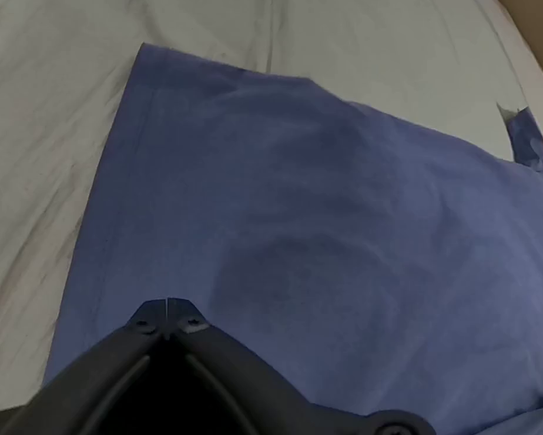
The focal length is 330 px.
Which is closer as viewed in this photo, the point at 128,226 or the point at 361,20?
the point at 128,226

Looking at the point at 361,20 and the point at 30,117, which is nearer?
the point at 30,117

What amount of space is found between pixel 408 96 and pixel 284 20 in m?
0.140

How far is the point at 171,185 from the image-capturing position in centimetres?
17.9

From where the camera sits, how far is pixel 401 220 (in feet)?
0.783

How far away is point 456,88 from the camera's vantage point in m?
0.366

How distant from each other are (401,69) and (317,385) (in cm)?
30.1

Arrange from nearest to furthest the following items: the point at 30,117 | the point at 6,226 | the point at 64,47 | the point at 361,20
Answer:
1. the point at 6,226
2. the point at 30,117
3. the point at 64,47
4. the point at 361,20

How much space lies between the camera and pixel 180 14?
8.98 inches

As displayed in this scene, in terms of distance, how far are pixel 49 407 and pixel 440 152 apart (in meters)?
0.315

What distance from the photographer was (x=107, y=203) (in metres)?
0.161

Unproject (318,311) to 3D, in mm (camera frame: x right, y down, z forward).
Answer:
(29, 54, 191)

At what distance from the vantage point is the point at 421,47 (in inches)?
14.36

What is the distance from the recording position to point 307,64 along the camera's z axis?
0.859 feet

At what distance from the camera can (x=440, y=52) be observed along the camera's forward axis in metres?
0.386

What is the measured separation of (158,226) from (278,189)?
0.076m

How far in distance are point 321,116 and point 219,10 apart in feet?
0.417

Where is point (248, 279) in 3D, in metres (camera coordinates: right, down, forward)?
(-0.011, 0.033, 0.181)

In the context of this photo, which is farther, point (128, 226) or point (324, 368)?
point (324, 368)

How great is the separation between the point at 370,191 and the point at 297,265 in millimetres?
80

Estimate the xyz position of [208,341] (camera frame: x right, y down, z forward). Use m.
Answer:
(-0.015, 0.032, 0.083)

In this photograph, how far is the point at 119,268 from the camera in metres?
0.154

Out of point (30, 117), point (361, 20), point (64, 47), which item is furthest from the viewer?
point (361, 20)
